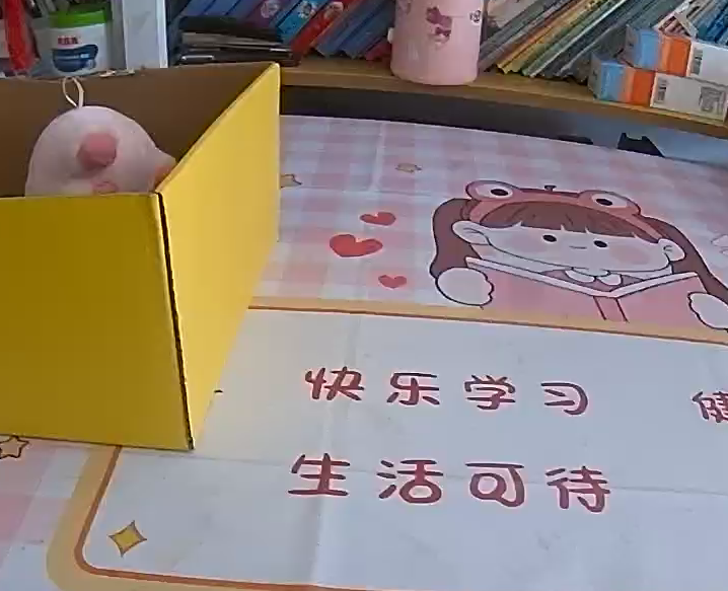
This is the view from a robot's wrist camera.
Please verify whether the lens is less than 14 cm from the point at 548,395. no
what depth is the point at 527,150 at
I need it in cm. Roughly 68.0 cm from the viewpoint.
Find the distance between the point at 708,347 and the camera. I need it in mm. It's roughly 405 mm from the lens.
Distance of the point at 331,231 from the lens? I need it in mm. 503 mm from the camera.
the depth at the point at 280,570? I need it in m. Roughly 0.258 m from the viewpoint.
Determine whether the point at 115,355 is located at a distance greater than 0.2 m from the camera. yes
